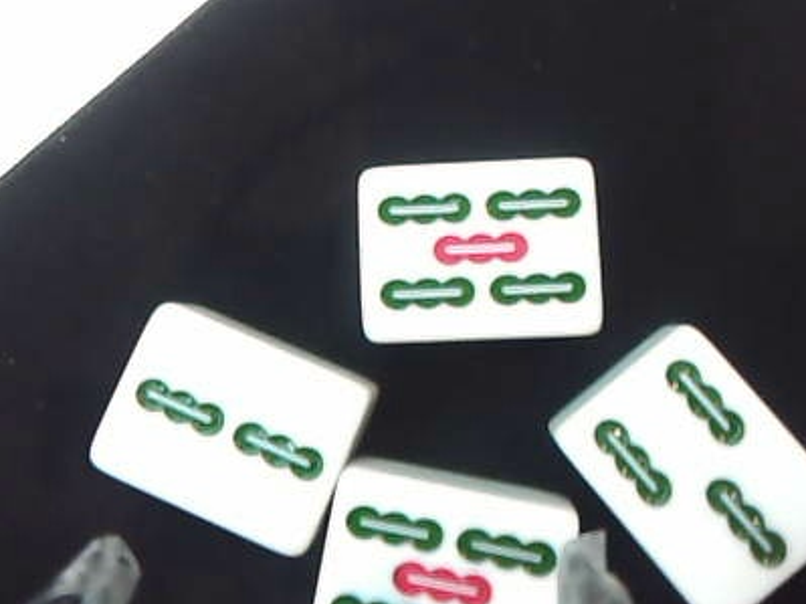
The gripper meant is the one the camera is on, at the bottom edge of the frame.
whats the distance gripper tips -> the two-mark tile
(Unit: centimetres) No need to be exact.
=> 8 cm
